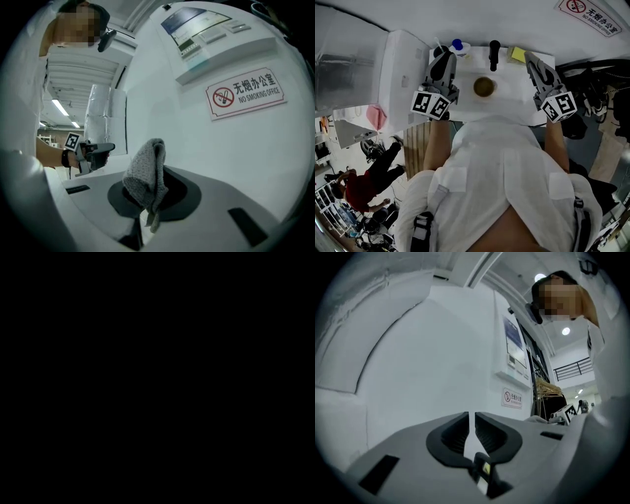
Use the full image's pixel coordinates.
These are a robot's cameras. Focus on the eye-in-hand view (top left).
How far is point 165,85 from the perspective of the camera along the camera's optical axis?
35.7 centimetres

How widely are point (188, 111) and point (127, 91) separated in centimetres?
78.9

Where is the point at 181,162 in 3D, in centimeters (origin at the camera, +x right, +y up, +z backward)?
(9.2, -13.5, -26.2)

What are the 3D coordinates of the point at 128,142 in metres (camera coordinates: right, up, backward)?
(-0.268, -0.136, -0.638)

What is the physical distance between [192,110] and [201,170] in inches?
8.22

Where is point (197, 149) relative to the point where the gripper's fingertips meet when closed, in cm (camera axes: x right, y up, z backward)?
(13.9, -2.2, -12.0)

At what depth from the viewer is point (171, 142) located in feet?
1.010

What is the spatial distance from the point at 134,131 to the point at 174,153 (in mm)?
364

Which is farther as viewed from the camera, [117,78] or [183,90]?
[117,78]

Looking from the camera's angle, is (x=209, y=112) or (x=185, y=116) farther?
(x=185, y=116)

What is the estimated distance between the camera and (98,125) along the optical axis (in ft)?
1.728

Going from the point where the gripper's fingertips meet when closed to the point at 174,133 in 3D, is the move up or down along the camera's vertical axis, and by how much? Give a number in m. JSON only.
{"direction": "up", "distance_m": 0.025}

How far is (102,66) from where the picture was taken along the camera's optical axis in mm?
1074

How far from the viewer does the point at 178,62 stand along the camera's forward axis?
0.801 ft

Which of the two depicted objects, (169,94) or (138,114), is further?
(138,114)

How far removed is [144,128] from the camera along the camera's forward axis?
463 mm

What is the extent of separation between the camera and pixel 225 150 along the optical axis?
0.528ft

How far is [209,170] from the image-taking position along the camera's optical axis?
0.183 meters

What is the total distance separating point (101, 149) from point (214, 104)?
412 millimetres

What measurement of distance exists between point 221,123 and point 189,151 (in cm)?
13.9

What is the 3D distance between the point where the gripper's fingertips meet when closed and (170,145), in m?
0.215

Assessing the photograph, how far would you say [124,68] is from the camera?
3.704 feet

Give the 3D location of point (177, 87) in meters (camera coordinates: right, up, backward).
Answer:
(0.088, 0.176, -0.304)

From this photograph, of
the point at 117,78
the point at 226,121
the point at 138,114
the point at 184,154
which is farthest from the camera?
the point at 117,78

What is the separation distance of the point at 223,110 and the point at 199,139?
116 mm

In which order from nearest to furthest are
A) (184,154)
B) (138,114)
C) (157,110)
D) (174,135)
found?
(184,154) → (174,135) → (157,110) → (138,114)

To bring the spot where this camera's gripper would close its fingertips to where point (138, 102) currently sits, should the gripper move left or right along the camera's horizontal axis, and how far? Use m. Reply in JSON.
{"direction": "left", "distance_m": 0.144}
